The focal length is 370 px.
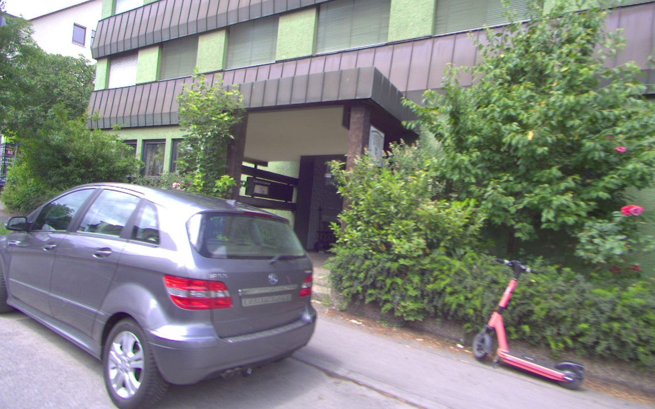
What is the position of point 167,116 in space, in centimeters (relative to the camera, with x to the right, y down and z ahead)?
(-540, -286, 1277)

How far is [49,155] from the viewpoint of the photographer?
11269mm

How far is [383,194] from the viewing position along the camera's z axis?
585cm

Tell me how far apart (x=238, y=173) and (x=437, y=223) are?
14.6ft

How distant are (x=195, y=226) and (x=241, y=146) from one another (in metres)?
5.40

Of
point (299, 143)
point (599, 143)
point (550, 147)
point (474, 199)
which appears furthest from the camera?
point (299, 143)

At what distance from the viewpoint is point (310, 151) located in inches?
272

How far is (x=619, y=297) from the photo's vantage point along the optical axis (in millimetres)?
4232

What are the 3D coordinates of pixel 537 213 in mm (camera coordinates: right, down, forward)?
(3145, 135, 5567)

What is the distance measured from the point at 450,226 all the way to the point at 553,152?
1.73 meters

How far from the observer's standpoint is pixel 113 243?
300 centimetres

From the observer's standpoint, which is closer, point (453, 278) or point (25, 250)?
point (25, 250)

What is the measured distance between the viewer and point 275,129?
7366mm

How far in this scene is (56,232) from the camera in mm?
3472

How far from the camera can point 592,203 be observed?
5594mm

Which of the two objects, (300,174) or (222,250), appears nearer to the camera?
(222,250)

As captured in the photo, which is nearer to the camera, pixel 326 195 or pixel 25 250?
pixel 25 250

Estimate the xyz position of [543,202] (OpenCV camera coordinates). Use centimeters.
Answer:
(292, -2, 501)

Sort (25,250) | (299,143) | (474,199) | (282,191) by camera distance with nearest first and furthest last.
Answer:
(25,250)
(474,199)
(299,143)
(282,191)

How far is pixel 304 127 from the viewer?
23.2 feet

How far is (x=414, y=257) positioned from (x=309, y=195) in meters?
5.56

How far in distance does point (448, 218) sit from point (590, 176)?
3.37 m

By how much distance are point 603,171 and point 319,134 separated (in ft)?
14.7
